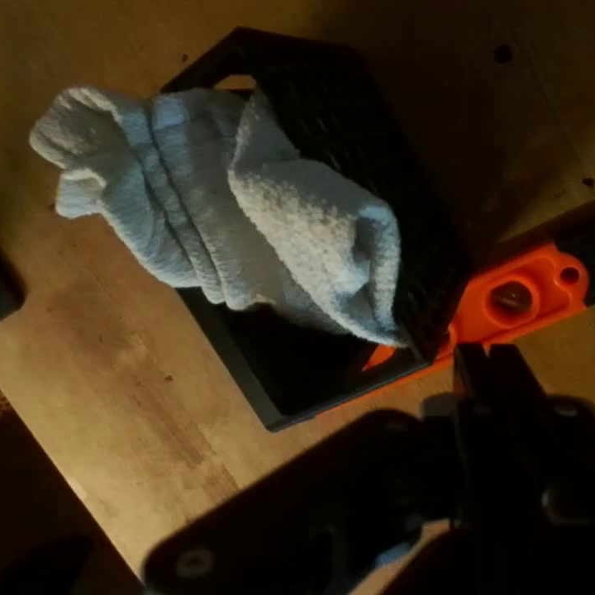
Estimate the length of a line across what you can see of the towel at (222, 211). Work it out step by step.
True size ≈ 7.1 cm
Edges: (203, 293), (248, 100)
Size in pixels = √((248 − 203)² + (293 − 100)²) = 198 px
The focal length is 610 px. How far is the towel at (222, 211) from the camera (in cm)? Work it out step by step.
Depth = focal length × true size / size in pixels = 610 × 7.1 / 198 = 21.9 cm
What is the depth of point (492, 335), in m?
0.335
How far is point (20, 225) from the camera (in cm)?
41.9
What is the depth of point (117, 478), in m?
0.475
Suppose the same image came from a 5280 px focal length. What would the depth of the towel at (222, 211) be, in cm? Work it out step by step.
Depth = focal length × true size / size in pixels = 5280 × 7.1 / 198 = 189.3 cm
